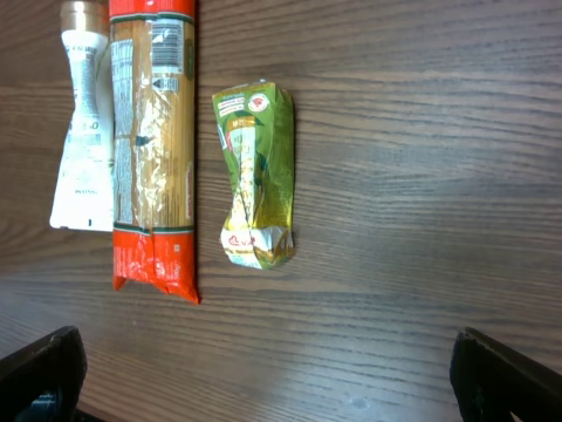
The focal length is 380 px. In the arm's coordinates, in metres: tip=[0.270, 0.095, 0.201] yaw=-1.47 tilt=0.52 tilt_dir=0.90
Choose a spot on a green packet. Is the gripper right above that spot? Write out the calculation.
Green packet: at (252, 106)
Going straight down, the gripper lands at: (371, 236)
Offset right in the picture ~ -0.082 m
Offset up in the picture ~ 0.095 m
Picture right, in the arm's axes = (cos(yaw), sin(yaw)) = (cos(-1.47), sin(-1.47)) = (0.101, -0.995)
Picture up, in the arm's axes = (-sin(yaw), cos(yaw)) = (0.995, 0.101)
Move = offset right * picture right + offset up * picture up = -0.082 * (0.101, -0.995) + 0.095 * (0.995, 0.101) = (0.086, 0.091) m
Goal = tip + move = (0.270, 0.095) + (0.086, 0.091) = (0.356, 0.186) m
Length of the move = sqrt(0.086**2 + 0.091**2) = 0.125 m
Lined up (within 0.02 m)? 0.125 >= 0.02, so no
